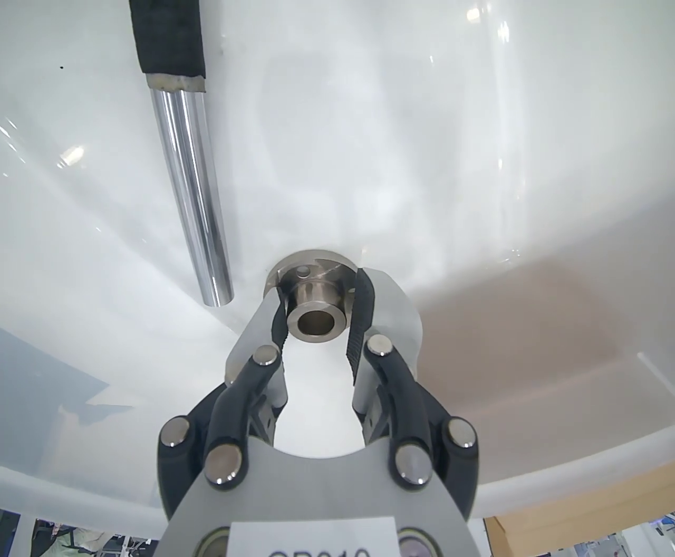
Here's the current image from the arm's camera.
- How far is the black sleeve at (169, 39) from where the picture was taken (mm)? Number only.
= 73
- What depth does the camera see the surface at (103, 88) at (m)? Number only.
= 0.085
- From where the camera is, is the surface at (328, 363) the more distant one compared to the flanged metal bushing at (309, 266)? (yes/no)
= yes
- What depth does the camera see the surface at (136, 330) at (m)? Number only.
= 0.166
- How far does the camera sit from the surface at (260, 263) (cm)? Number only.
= 13.8
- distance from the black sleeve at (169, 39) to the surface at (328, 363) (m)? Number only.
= 0.186
